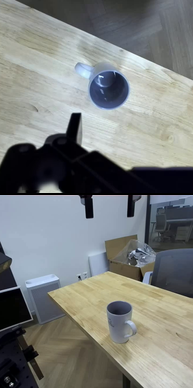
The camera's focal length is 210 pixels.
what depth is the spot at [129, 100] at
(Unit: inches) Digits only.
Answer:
22.6
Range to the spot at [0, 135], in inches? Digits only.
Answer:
23.2
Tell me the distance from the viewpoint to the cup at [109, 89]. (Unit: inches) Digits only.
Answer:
21.0
